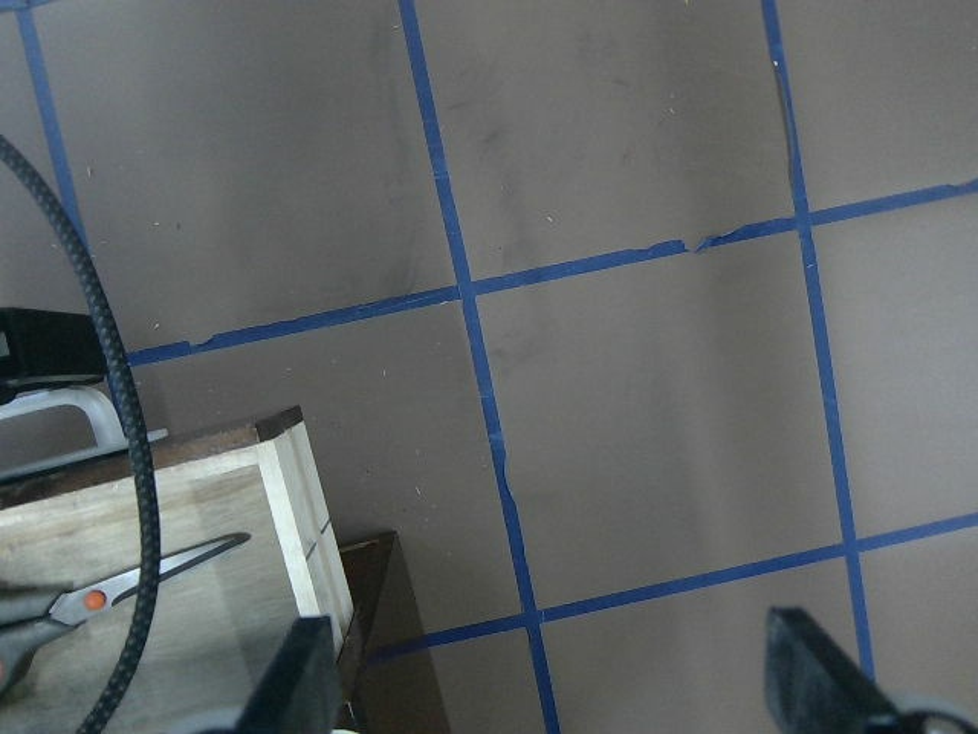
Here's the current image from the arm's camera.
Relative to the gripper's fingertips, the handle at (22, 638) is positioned 9.6 inches to the left, 3.7 inches down and 6.9 inches forward.
